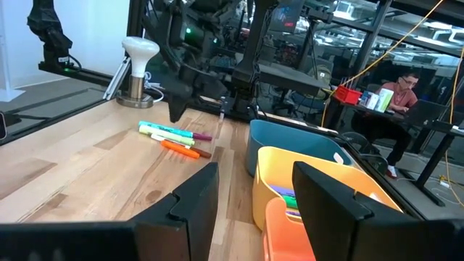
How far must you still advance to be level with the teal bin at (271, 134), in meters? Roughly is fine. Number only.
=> 0.37
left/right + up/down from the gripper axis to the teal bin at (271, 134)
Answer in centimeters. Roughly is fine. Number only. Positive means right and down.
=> +7, +13
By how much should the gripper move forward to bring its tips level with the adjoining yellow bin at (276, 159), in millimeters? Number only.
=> 274
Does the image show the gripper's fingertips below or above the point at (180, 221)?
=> above
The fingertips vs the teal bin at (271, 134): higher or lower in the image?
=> lower
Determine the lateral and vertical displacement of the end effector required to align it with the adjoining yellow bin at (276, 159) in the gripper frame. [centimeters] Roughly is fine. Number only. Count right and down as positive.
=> +6, +14
